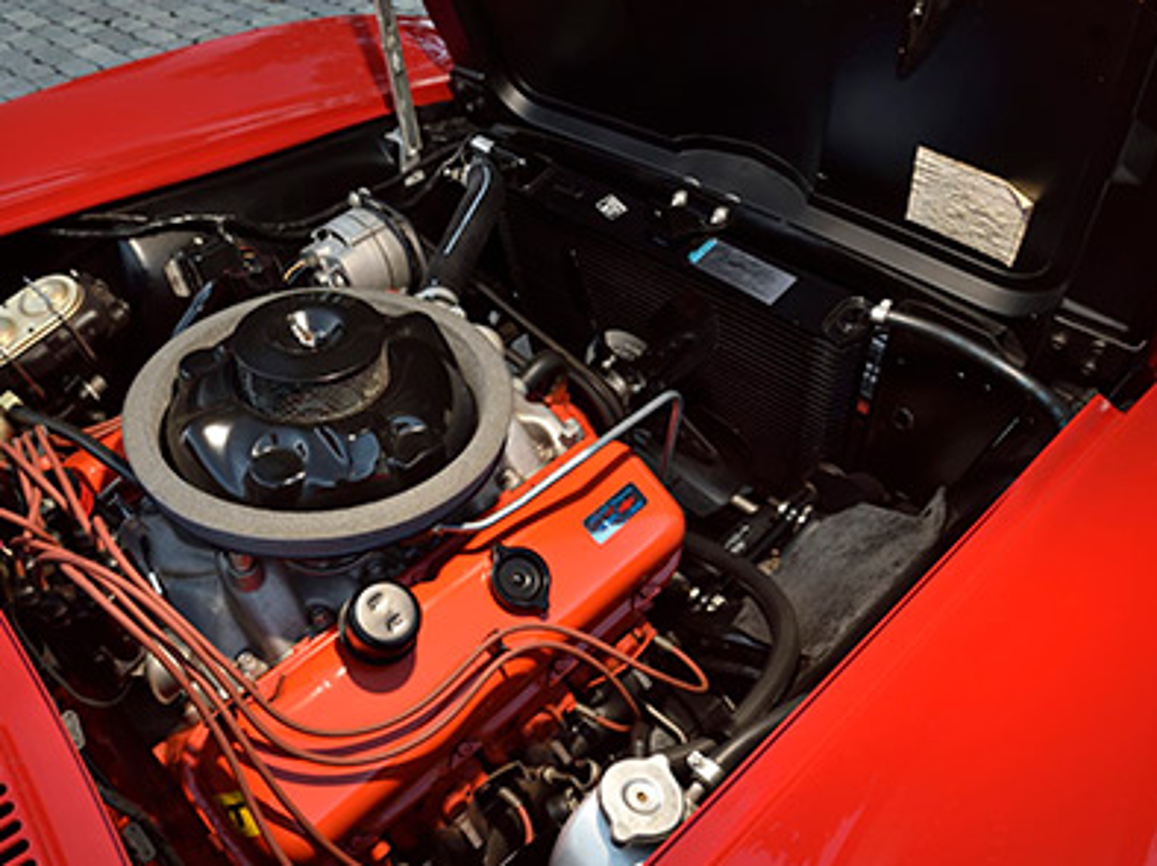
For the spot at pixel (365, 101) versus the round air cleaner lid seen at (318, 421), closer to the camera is the round air cleaner lid seen at (318, 421).
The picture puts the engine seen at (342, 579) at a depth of 1.3 m.
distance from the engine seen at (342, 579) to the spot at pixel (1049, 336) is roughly 0.8 m
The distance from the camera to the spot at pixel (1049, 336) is 1.2 m.
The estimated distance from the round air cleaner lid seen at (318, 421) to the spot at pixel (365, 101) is 0.8 m.
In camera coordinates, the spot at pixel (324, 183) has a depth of 1.8 m.
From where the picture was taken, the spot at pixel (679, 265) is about 1.5 m away.
